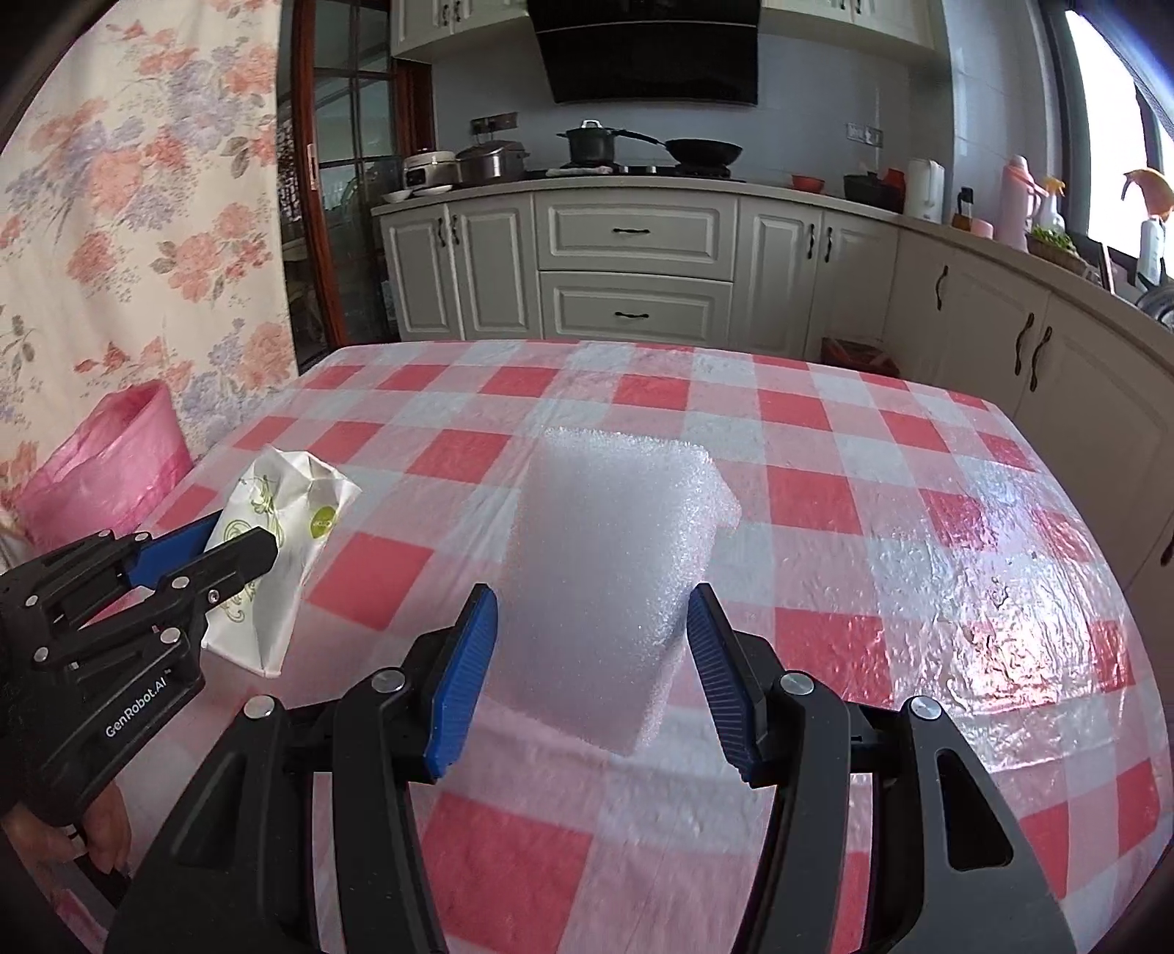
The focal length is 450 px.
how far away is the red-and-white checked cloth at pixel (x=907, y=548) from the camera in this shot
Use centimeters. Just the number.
21.1
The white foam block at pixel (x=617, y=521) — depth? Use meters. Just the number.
0.116
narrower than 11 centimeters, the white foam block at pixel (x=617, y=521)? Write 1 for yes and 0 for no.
1
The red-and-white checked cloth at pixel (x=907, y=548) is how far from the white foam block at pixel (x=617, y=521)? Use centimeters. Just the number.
20.0
